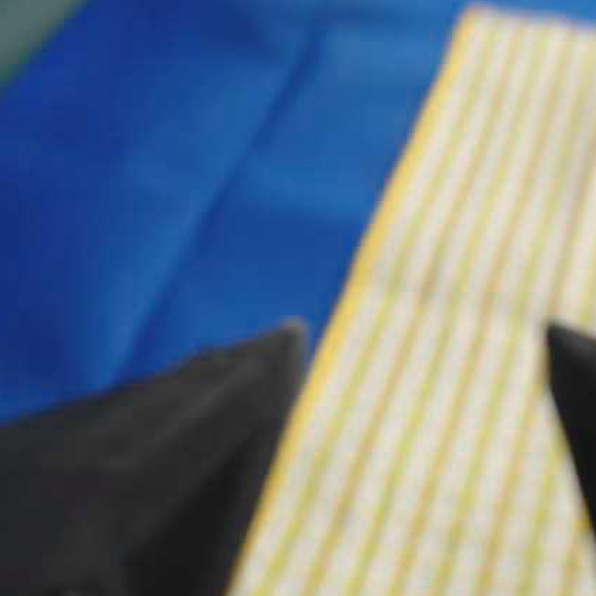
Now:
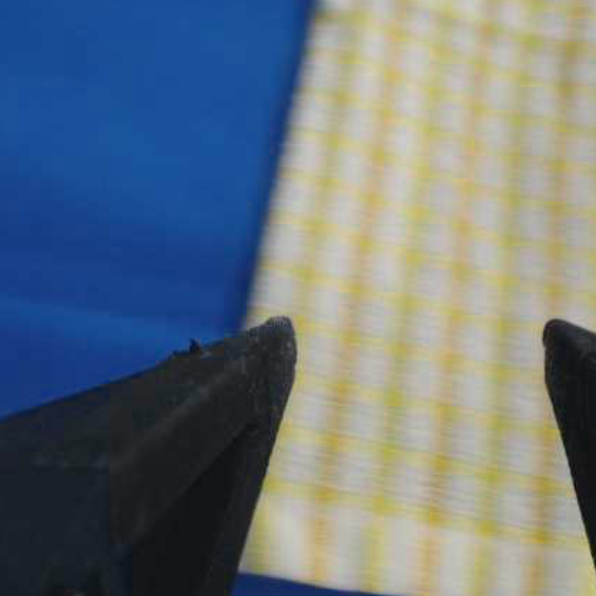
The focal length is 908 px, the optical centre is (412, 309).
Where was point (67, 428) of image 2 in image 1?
on the gripper
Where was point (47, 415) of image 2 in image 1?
on the gripper
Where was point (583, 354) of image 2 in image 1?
on the gripper
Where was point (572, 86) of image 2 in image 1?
out of view
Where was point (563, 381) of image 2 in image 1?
on the gripper
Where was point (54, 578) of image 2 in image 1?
on the gripper
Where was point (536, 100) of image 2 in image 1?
out of view
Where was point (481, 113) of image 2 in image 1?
out of view
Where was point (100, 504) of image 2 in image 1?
on the gripper
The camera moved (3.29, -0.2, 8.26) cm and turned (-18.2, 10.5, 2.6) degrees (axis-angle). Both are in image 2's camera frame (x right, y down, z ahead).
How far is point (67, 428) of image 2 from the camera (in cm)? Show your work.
Same point in image 1: it moves with the camera, so can't triangulate
Depth ≈ 10.0 cm
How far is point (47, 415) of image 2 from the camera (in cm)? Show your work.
Same point in image 1: it moves with the camera, so can't triangulate
Depth ≈ 10.5 cm
